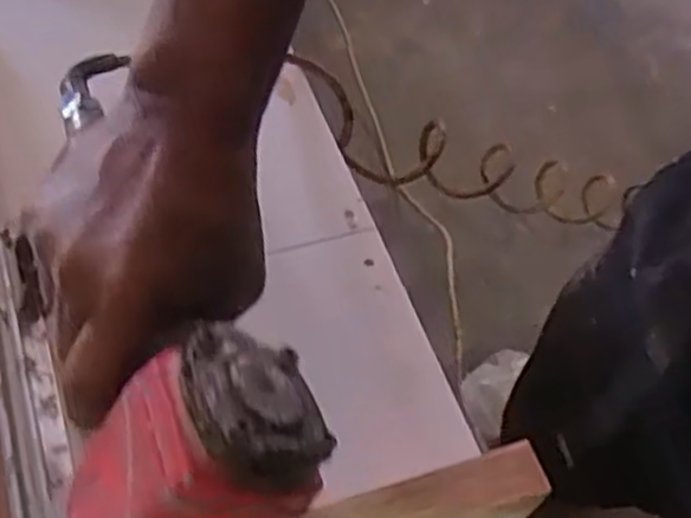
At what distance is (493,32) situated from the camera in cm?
190.0

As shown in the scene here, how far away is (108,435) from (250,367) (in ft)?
0.191

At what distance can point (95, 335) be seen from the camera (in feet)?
1.020

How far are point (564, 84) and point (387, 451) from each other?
150.2cm

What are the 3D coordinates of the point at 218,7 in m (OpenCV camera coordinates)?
(-0.051, -0.101, 0.341)

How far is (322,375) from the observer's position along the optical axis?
19.93 inches

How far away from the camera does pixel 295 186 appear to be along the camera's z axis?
0.565 m

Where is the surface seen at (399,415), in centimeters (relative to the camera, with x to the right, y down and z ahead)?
(2.8, 8.7, 49.4)

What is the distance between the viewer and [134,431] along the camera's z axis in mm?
282

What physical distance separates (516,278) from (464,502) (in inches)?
39.42

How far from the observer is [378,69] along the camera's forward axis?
181.1 cm

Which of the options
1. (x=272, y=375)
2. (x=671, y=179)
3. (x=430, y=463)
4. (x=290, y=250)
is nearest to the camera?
(x=272, y=375)

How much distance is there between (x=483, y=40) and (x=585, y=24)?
0.230m

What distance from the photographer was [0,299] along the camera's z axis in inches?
17.26

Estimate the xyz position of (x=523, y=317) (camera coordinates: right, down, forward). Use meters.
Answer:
(0.268, 0.088, 1.376)

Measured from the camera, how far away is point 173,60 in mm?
336

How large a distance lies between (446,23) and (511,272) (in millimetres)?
724

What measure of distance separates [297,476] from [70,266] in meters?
0.111

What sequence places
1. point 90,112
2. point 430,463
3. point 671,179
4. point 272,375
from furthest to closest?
point 671,179 → point 430,463 → point 90,112 → point 272,375

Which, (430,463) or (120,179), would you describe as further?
(430,463)

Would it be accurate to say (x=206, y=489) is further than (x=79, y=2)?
No

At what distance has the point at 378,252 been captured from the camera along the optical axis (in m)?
0.560
